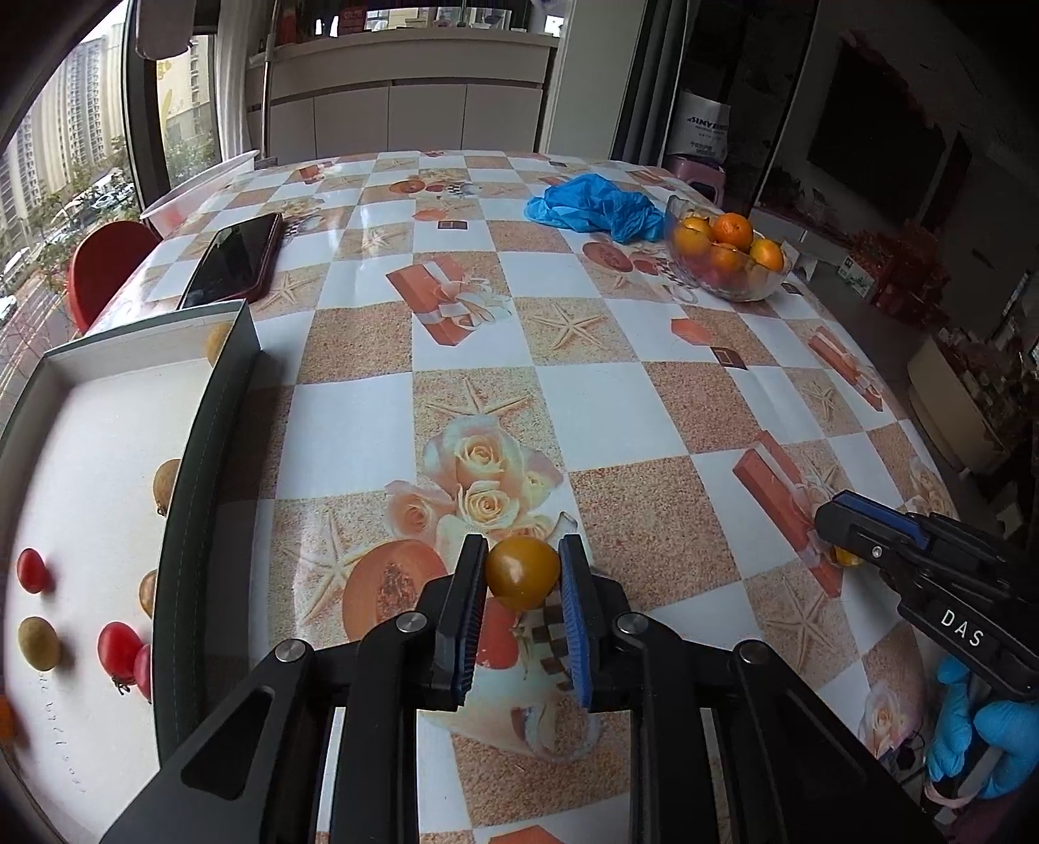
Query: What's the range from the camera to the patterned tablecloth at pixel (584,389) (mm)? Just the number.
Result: 204
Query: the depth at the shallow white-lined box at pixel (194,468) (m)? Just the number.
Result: 0.115
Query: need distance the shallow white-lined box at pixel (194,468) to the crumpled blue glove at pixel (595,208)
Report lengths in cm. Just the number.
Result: 35.7
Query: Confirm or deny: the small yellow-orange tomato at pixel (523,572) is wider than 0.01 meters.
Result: Yes
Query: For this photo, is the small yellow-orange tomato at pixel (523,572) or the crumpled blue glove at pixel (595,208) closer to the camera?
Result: small yellow-orange tomato
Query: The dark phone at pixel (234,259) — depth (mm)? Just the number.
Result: 239
